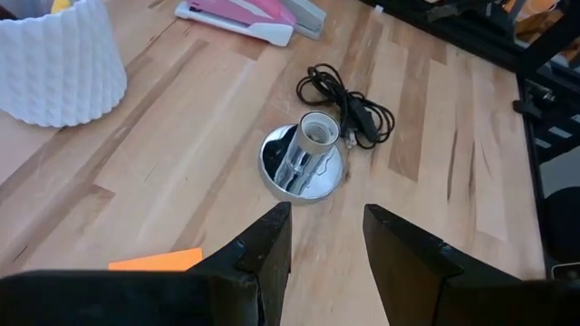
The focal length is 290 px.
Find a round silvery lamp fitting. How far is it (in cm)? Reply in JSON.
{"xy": [301, 158], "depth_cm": 30.1}
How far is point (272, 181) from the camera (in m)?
0.307
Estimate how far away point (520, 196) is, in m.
0.401
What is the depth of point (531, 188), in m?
0.414
